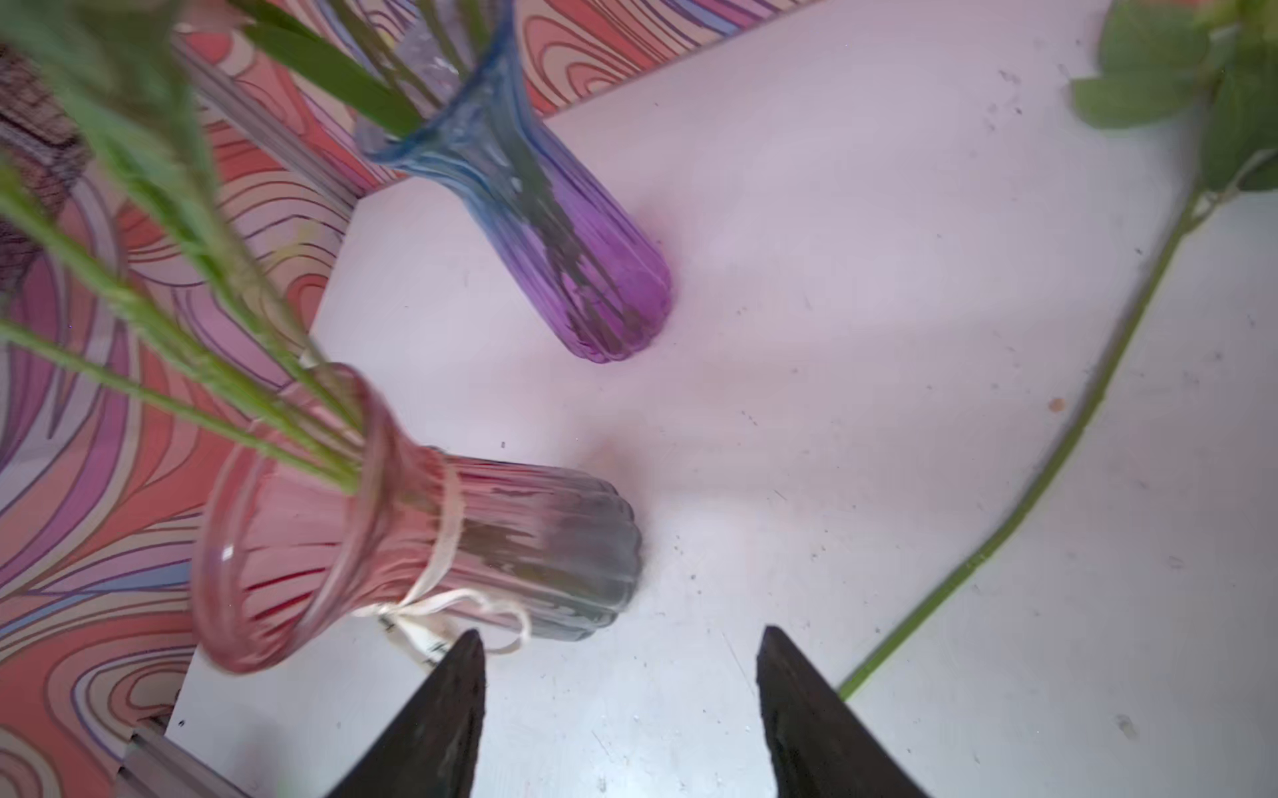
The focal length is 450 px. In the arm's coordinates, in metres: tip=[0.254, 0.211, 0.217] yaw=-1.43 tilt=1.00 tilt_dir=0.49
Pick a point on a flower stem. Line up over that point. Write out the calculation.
Flower stem: pixel (1093, 394)
Going straight down, the gripper lands at: (774, 632)
Gap right in the image: about 0.174 m
Gap up in the image: about 0.103 m
Image right, in the arm's axes = (cos(yaw), sin(yaw)) = (cos(-1.43), sin(-1.43)) = (0.140, -0.990)
Image up, in the arm's axes = (-sin(yaw), cos(yaw)) = (0.990, 0.140)
Move = gap right * image right + gap up * image up = 0.174 * (0.140, -0.990) + 0.103 * (0.990, 0.140) = (0.126, -0.158) m
Goal = tip + move = (0.254, 0.211) + (0.126, -0.158) = (0.380, 0.053) m
Distance to move = sqrt(0.126^2 + (-0.158)^2) = 0.202 m
Lined up before the move (within 0.02 m)? 0.202 >= 0.02, so no
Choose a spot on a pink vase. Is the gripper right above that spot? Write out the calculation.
Pink vase: pixel (303, 552)
Going straight down, the gripper lands at: (774, 632)
Gap right in the image: about -0.151 m
Gap up in the image: about 0.031 m
Image right, in the arm's axes = (cos(yaw), sin(yaw)) = (cos(-1.43), sin(-1.43)) = (0.140, -0.990)
Image up, in the arm's axes = (-sin(yaw), cos(yaw)) = (0.990, 0.140)
Move = gap right * image right + gap up * image up = -0.151 * (0.140, -0.990) + 0.031 * (0.990, 0.140) = (0.010, 0.154) m
Goal = tip + move = (0.254, 0.211) + (0.010, 0.154) = (0.264, 0.365) m
Distance to move = sqrt(0.010^2 + 0.154^2) = 0.154 m
Lined up (within 0.02 m)? 0.154 >= 0.02, so no
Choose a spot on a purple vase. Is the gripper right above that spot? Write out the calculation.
Purple vase: pixel (588, 267)
Going straight down, the gripper lands at: (774, 632)
Gap right in the image: about -0.069 m
Gap up in the image: about 0.203 m
Image right, in the arm's axes = (cos(yaw), sin(yaw)) = (cos(-1.43), sin(-1.43)) = (0.140, -0.990)
Image up, in the arm's axes = (-sin(yaw), cos(yaw)) = (0.990, 0.140)
Move = gap right * image right + gap up * image up = -0.069 * (0.140, -0.990) + 0.203 * (0.990, 0.140) = (0.191, 0.097) m
Goal = tip + move = (0.254, 0.211) + (0.191, 0.097) = (0.445, 0.308) m
Distance to move = sqrt(0.191^2 + 0.097^2) = 0.214 m
Lined up (within 0.02 m)? 0.214 >= 0.02, so no
